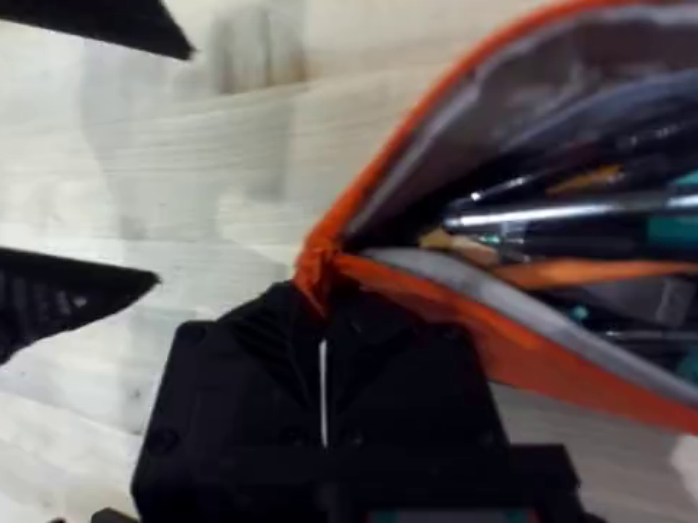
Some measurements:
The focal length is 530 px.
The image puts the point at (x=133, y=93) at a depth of 36.8 cm.
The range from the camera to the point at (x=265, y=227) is 31.0 cm.
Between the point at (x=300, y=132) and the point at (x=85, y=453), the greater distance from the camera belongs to the point at (x=85, y=453).
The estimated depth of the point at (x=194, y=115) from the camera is 33.9 cm.
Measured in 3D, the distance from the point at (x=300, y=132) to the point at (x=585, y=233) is 16.1 cm.
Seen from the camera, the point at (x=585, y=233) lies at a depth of 20.5 cm.
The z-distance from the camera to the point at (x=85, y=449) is 39.6 cm.
